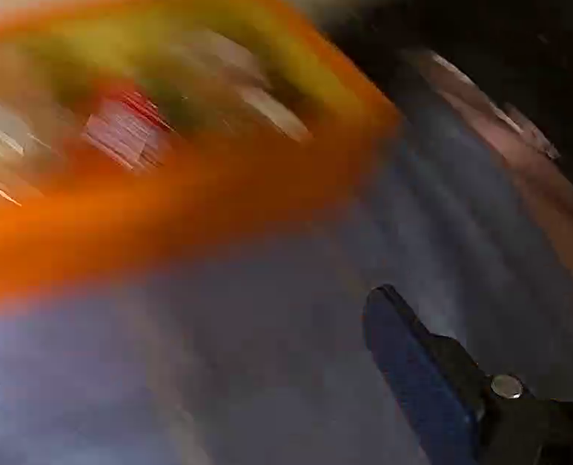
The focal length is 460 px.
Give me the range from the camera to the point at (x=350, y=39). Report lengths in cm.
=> 42.7
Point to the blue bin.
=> not in frame
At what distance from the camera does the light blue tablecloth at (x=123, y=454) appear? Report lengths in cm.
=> 23.6
